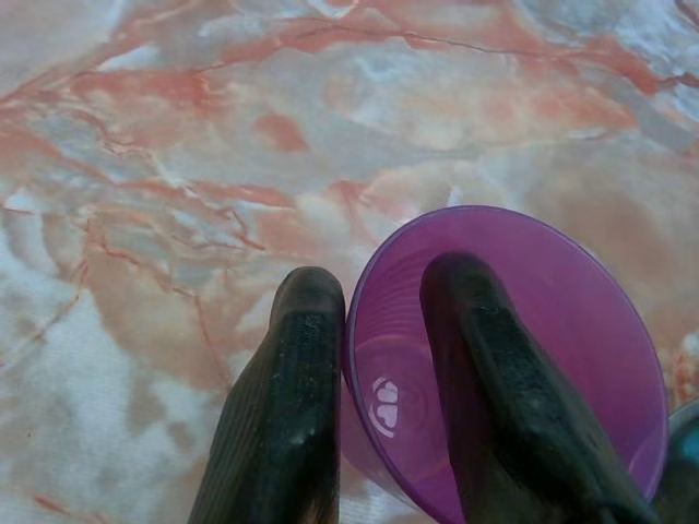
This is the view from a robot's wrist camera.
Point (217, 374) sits 0.162 metres from the camera.
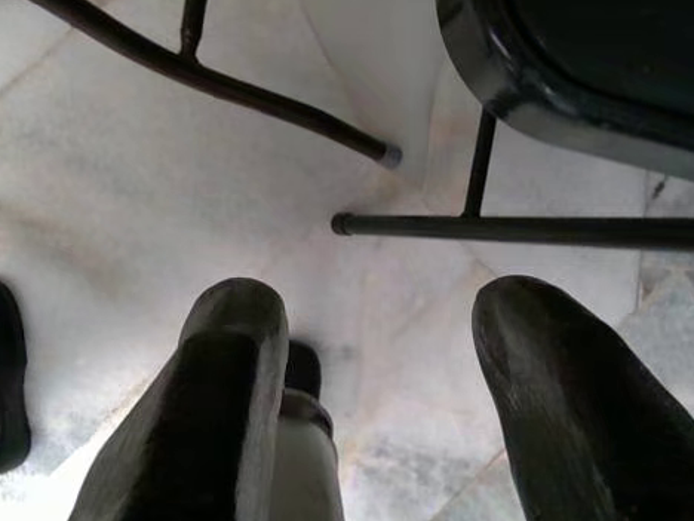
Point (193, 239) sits 0.628 metres from the camera.
